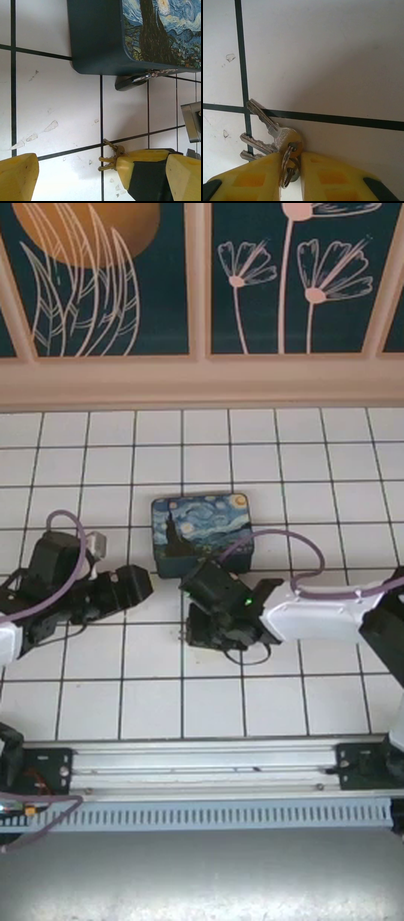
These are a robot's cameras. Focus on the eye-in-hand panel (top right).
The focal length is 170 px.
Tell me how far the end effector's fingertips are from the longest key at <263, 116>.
Approximately 2.9 centimetres
